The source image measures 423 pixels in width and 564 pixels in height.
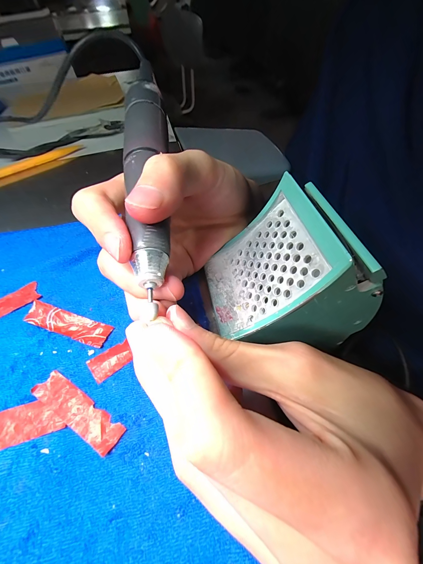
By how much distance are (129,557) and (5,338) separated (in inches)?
5.66

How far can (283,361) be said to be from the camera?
10.3 cm

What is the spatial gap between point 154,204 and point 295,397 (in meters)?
0.097

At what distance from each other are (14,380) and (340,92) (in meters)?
0.327

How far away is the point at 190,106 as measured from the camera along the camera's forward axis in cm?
150.8

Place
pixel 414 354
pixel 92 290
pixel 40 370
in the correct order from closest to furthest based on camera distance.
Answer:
pixel 40 370 → pixel 92 290 → pixel 414 354

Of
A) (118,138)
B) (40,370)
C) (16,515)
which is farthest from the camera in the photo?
(118,138)

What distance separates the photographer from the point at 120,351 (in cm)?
15.6

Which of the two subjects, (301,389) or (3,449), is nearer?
(301,389)

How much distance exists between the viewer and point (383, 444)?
0.081m

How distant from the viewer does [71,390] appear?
0.144 m

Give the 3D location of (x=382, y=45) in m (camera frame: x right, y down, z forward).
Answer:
(0.125, -0.173, 0.179)

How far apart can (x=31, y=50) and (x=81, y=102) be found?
0.160 metres

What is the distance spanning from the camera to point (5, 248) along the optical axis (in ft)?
0.702

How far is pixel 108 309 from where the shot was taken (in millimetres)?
176

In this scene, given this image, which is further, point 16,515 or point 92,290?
point 92,290

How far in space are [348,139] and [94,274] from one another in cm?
25.1

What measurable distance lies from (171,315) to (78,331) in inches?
3.59

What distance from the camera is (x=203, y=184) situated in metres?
0.138

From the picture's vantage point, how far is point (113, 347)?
15.8 centimetres

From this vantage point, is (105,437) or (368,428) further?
(105,437)

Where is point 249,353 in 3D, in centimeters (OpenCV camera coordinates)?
(1.7, 3.1, 10.6)

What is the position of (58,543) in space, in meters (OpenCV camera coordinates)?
(-0.068, 0.115, 0.108)
